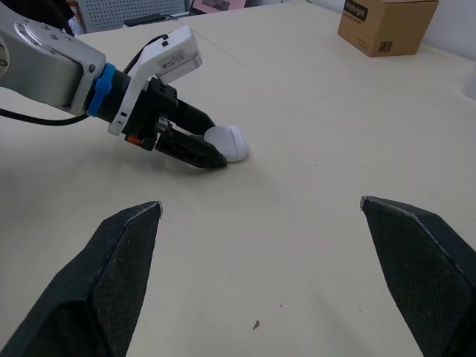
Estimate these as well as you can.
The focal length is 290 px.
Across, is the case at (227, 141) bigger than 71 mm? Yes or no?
no
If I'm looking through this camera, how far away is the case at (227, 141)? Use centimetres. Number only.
31.3
